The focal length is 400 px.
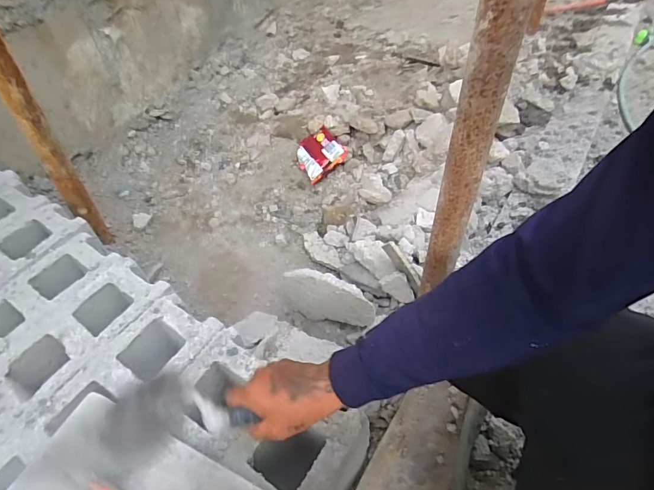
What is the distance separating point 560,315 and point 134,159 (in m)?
1.13

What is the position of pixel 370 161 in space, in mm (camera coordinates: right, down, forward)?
(116, -230, 1107)

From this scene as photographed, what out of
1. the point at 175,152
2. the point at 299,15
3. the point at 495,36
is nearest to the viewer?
the point at 495,36

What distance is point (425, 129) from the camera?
3.459ft

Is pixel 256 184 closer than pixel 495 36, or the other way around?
pixel 495 36

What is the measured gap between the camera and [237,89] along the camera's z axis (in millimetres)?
1344

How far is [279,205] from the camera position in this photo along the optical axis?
104.3cm

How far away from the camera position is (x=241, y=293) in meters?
0.86

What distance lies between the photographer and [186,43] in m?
1.26

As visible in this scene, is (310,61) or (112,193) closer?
(112,193)

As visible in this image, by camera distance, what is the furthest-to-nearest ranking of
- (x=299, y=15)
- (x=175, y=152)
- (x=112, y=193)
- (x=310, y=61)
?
(x=299, y=15), (x=310, y=61), (x=175, y=152), (x=112, y=193)

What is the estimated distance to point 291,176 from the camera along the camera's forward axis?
1.10 meters

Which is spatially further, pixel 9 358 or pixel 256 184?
pixel 256 184

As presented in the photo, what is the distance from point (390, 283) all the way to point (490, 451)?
317mm

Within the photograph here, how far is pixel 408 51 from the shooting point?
1500 millimetres

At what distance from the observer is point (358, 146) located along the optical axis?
111.1 centimetres

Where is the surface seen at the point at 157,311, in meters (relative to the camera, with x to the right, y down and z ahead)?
(-0.260, 0.101, 0.613)

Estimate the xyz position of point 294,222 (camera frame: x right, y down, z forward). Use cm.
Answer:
(-8.3, -5.6, 100.6)

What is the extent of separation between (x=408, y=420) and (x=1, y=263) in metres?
0.71

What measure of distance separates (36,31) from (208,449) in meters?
1.03

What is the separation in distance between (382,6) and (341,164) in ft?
3.73

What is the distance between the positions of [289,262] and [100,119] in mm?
714

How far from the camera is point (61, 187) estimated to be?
78.8cm
